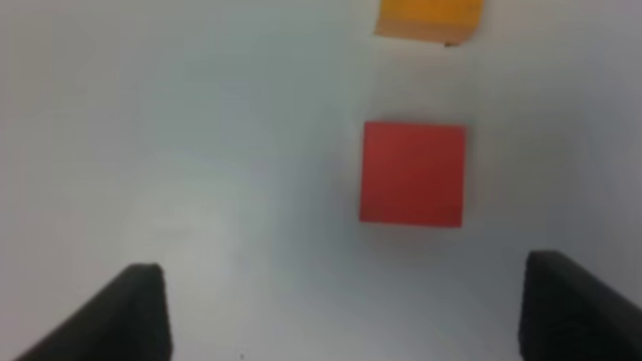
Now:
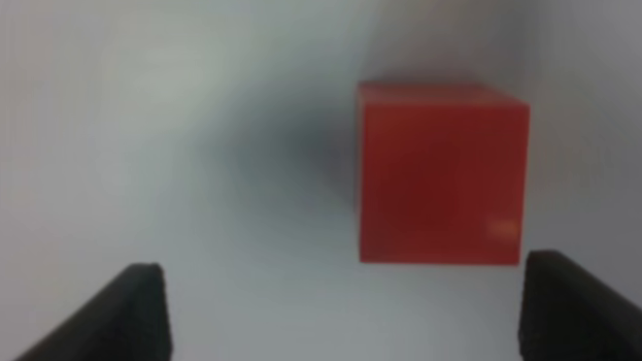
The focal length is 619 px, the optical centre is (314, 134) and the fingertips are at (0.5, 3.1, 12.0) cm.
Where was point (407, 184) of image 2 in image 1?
[390, 171]
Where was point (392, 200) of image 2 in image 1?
[380, 181]
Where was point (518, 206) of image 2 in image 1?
[459, 189]
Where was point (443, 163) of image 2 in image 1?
[412, 160]
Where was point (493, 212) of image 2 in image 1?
[443, 192]
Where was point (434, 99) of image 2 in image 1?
[407, 126]
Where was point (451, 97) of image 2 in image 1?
[419, 128]
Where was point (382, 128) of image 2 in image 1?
[376, 138]
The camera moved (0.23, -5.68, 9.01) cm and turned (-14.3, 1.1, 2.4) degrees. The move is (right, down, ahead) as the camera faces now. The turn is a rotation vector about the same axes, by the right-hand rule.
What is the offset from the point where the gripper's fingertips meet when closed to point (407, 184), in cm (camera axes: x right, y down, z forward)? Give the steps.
Match in image 1: (390, 171)
Lens distortion: small
With the camera's turn undone = (390, 171) rotated by (14.3, -1.1, -2.4) degrees = (377, 12)
Disparity in y = 12 - 184 = -172 px
Pixels from centre = 12 - 134 = -122 px
Depth = (focal length * move down - pixels from centre * move ahead) / disparity = (619 * (-5.68) - (-122) * 9.01) / (-172) = (-3515.92 - (-1099.22)) / (-172) = -2416.7 / (-172) = 14.1 cm
Right of the camera = (x - centre x) * depth / focal length = (407 - 314) * 14.1 / 619 = 2.1 cm
Down from the camera = (y - centre y) * depth / focal length = (184 - 134) * 14.1 / 619 = 1.1 cm
From the fingertips = (right, down, depth) - fingertips = (2.1, 1.1, 14.1) - (0.5, 3.1, 12.0) = (1.6, -2.0, 2.1) cm
Would the fingertips close on that exact spot? no
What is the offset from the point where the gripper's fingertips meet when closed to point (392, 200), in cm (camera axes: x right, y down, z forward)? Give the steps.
Match in image 1: (380, 181)
Lens distortion: small
With the camera's turn undone = (380, 181) rotated by (14.3, -1.1, -2.4) degrees = (367, 23)
Disparity in y = 23 - 200 = -177 px
Pixels from centre = 23 - 134 = -111 px
Depth = (focal length * move down - pixels from centre * move ahead) / disparity = (619 * (-5.68) - (-111) * 9.01) / (-177) = (-3515.92 - (-1000.11)) / (-177) = -2515.81 / (-177) = 14.2 cm
Right of the camera = (x - centre x) * depth / focal length = (392 - 314) * 14.2 / 619 = 1.8 cm
Down from the camera = (y - centre y) * depth / focal length = (200 - 134) * 14.2 / 619 = 1.5 cm
From the fingertips = (right, down, depth) - fingertips = (1.8, 1.5, 14.2) - (0.5, 3.1, 12.0) = (1.3, -1.6, 2.2) cm
Would the fingertips close on that exact spot? no
